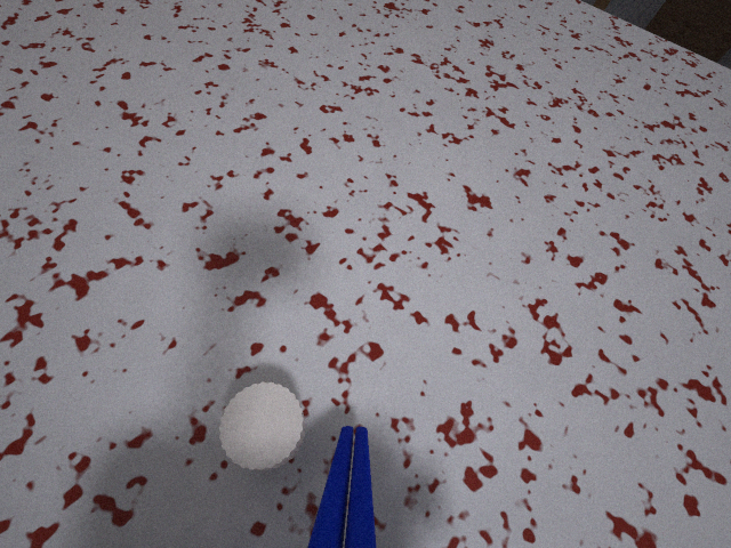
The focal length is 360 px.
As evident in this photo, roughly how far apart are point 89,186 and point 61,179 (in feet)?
0.052

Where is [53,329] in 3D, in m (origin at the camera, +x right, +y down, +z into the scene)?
(-0.134, 0.024, 0.153)

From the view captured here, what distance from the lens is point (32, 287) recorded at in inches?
6.33

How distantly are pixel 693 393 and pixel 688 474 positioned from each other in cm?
3.9

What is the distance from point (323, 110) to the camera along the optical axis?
24.1 centimetres

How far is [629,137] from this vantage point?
265 mm

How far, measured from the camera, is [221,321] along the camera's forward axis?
0.535 feet

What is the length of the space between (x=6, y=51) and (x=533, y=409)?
38.1 cm

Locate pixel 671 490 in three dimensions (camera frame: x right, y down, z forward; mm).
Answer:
(129, 91, 150)

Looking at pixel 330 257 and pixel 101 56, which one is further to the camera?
pixel 101 56

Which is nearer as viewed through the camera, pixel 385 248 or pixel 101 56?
pixel 385 248

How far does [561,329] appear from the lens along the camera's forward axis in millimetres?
181

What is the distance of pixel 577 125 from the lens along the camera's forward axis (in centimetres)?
26.5

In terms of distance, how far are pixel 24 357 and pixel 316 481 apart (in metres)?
0.130

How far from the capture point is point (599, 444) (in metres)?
0.155

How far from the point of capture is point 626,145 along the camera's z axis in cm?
26.0

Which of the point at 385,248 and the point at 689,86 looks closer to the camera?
the point at 385,248

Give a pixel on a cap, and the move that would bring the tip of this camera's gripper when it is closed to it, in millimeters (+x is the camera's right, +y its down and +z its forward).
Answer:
(263, 427), offset (-31, -7, -9)
